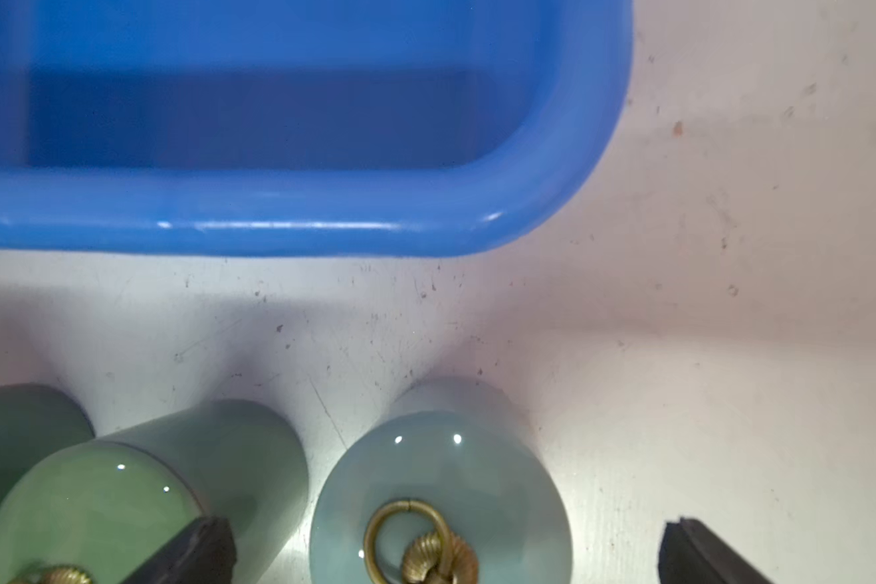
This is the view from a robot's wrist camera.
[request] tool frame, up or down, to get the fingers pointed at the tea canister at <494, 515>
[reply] down
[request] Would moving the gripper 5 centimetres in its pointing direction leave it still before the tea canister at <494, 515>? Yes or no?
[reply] no
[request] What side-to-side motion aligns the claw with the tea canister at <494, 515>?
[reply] right by 1.0 centimetres
